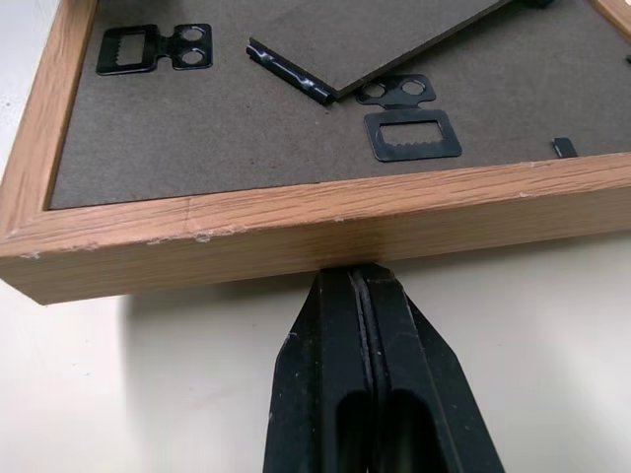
Query: Distance of the back stand @ 394,40 from the lens?
Result: Approx. 113 mm.
Query: Taking 270 mm as the threshold, is pixel 230,53 beyond it from the camera? True or false?
Result: False.
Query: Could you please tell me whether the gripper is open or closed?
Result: The gripper is closed, with its two black fingers pressed together.
Query: Is pixel 452,246 less than 200 mm away from where the picture was taken? True or false?
Result: True.
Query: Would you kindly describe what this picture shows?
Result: The picture shows the back of a wood-toned picture frame with a dark backing board, black sawtooth hangers and a stand flap, lying on a white surface with black gripper fingers at its near edge.
